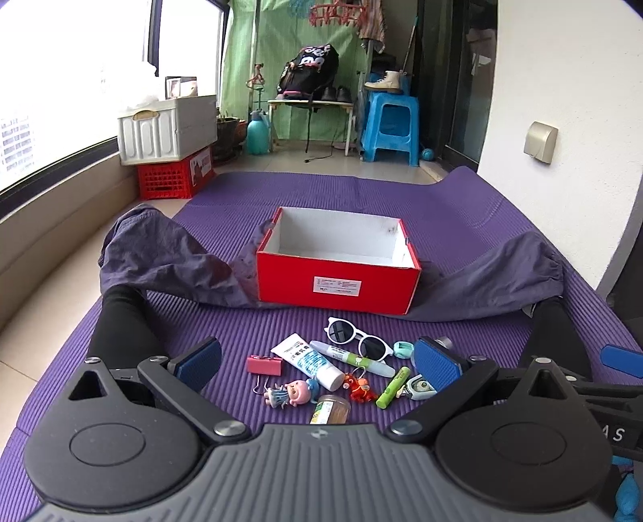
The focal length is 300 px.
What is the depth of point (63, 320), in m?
0.470
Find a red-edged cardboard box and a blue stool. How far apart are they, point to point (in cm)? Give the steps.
Red-edged cardboard box: at (320, 262), depth: about 49.7 cm
Blue stool: at (373, 140), depth: about 165.2 cm
Gap in the image plane: about 80.8 cm
Depth gap = 165.2 - 49.7 = 115.5 cm
Distance = sqrt(gap in the image plane^2 + depth gap^2) = sqrt(80.8^2 + 115.5^2) = 141.0 cm
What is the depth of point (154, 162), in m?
0.946
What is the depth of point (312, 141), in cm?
199.0
